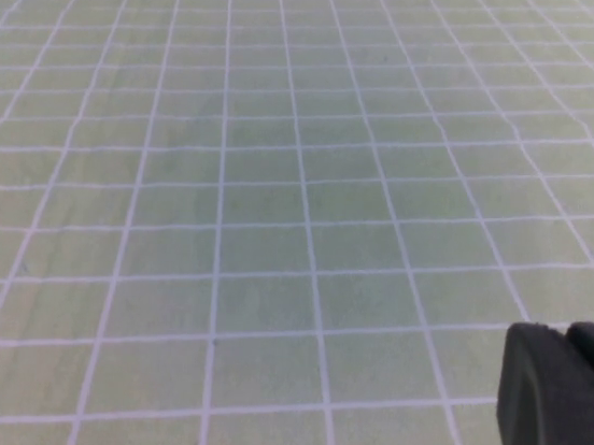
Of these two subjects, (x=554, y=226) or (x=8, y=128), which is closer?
(x=554, y=226)

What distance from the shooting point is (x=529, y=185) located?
427mm

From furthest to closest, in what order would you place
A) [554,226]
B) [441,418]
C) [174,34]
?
[174,34] → [554,226] → [441,418]

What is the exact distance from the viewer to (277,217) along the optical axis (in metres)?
0.40

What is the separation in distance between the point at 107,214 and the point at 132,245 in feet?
0.12

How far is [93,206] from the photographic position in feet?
1.34

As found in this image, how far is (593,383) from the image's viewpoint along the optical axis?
0.290 ft

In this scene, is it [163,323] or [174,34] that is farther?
[174,34]

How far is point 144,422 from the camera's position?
0.960 ft

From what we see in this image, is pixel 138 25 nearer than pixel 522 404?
No

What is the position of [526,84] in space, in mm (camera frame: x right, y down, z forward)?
(188, -113, 535)

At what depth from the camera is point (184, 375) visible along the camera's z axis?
31.3 centimetres

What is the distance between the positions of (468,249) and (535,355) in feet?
0.95

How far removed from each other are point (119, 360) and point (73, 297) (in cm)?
5.3

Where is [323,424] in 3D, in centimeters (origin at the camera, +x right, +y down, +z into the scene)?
(1.2, 9.2, 29.4)

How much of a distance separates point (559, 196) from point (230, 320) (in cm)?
22.8

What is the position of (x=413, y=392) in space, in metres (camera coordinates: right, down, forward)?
(0.055, 0.081, 0.307)

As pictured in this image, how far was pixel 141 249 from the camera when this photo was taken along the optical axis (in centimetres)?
38.0

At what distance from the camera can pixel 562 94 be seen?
1.714ft

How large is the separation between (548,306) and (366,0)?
1.433 ft

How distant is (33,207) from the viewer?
0.41 meters

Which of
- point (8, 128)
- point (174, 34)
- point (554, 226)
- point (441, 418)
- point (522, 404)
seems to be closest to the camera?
point (522, 404)

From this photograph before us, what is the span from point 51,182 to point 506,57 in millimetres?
389
